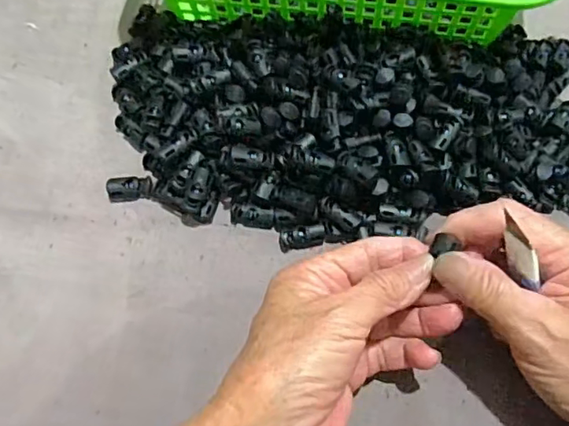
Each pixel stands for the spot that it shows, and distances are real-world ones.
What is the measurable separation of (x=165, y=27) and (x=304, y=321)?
0.874ft

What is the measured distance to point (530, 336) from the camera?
0.240 metres

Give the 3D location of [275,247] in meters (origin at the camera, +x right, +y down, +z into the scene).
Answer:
(-0.004, 0.021, 0.342)

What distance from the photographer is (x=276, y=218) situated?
0.339 meters

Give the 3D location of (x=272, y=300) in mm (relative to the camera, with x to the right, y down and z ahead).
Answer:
(-5, 41, 260)

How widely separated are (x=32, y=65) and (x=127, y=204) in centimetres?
14.5

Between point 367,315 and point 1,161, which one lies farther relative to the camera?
point 1,161

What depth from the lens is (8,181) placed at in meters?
0.373

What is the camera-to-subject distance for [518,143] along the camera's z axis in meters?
0.340

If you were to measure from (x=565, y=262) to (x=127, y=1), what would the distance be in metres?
0.371

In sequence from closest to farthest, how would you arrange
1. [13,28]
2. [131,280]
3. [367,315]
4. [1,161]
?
[367,315] → [131,280] → [1,161] → [13,28]

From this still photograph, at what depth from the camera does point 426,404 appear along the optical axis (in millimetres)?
299

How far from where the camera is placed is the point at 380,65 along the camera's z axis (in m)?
0.349

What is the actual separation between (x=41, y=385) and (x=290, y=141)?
0.646ft

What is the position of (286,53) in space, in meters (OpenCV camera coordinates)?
(0.003, -0.106, 0.360)

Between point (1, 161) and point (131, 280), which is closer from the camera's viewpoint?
point (131, 280)

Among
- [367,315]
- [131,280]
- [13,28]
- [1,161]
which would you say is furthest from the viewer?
[13,28]

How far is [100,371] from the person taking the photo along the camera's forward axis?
1.043 ft

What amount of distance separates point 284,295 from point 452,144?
0.154 m

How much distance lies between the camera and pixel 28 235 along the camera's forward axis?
13.93 inches

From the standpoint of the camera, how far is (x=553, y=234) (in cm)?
25.0

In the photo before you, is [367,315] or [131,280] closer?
[367,315]

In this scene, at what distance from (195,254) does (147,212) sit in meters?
0.043
